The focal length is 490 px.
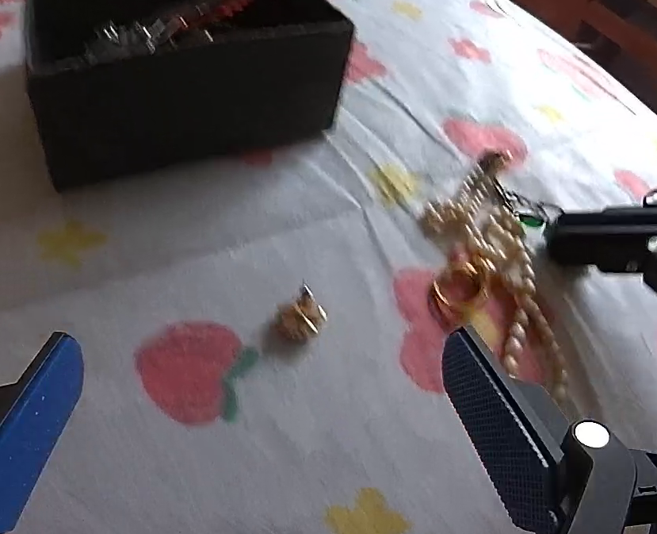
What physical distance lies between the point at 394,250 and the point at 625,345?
4.32 inches

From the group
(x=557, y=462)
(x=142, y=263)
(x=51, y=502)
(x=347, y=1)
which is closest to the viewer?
(x=557, y=462)

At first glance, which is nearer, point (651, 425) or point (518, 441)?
point (518, 441)

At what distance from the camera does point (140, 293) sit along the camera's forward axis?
152mm

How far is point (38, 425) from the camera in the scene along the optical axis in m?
0.08

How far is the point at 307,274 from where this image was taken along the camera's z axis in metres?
0.17

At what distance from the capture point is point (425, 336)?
0.16 metres

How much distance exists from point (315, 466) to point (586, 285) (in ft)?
0.46

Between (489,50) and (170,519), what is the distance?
340 millimetres

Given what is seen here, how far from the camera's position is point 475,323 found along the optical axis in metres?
0.17

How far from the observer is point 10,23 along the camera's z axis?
0.24 meters

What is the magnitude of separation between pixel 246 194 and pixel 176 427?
0.10 metres

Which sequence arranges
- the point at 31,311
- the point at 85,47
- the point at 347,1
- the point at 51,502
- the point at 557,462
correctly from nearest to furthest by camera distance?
the point at 557,462, the point at 51,502, the point at 31,311, the point at 85,47, the point at 347,1

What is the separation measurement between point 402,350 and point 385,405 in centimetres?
2.1

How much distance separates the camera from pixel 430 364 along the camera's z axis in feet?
0.52

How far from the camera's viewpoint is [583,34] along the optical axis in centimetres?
110.2

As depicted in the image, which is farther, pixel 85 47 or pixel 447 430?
pixel 85 47

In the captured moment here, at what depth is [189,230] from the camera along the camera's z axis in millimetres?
172

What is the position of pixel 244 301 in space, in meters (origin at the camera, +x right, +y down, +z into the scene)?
(-0.027, 0.012, 0.159)

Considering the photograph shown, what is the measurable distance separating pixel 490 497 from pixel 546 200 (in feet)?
0.48

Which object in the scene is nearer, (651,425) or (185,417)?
(185,417)

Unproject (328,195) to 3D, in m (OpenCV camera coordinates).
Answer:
(0.000, -0.029, 0.196)

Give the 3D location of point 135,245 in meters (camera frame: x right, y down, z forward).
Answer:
(-0.068, -0.007, 0.163)
